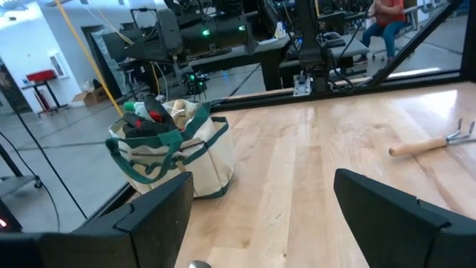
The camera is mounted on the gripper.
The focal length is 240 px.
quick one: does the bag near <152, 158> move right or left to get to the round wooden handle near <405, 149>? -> right
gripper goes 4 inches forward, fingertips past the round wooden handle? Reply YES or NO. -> NO
